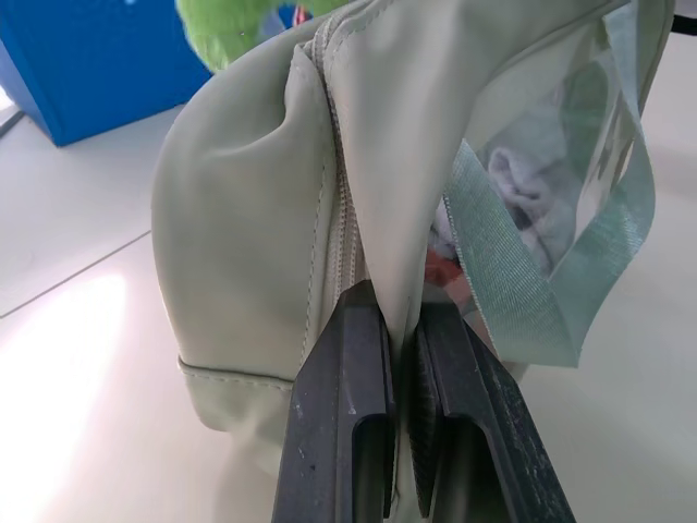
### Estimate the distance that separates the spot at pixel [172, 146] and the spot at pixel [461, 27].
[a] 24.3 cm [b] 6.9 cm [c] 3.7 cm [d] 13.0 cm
b

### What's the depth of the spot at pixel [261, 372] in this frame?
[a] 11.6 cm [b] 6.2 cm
a

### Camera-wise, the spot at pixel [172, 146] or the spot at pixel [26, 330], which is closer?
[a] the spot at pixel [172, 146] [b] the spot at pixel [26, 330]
a

